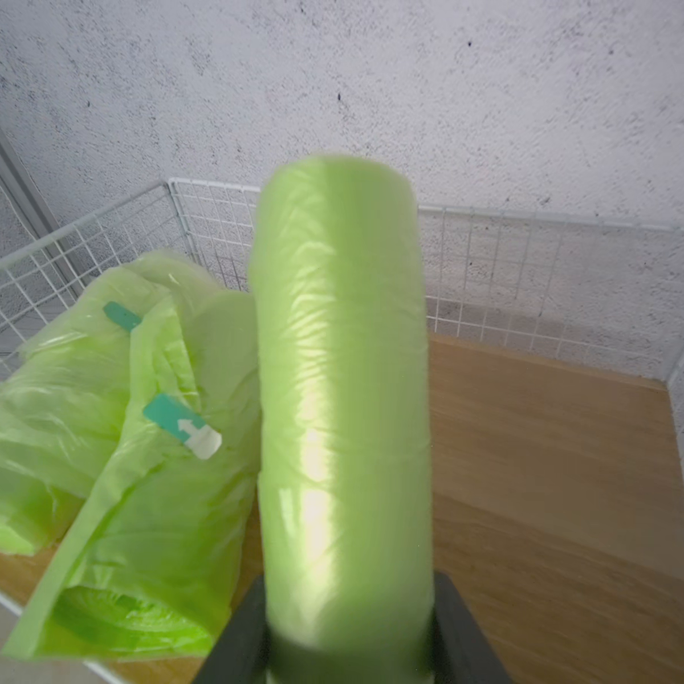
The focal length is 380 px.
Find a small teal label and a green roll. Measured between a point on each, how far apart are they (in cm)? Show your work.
Small teal label: pixel (120, 314), depth ≈ 17.1 cm
Green roll: pixel (337, 260), depth ≈ 7.2 cm
Difference in the image plane ≈ 10.1 cm
Depth difference = 17.1 − 7.2 = 9.9 cm
Total distance = √(difference in the image plane² + depth difference²) = √(10.1² + 9.9²) = 14.1 cm
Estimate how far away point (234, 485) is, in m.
0.127
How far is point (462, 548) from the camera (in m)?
0.141
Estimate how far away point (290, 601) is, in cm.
6.9
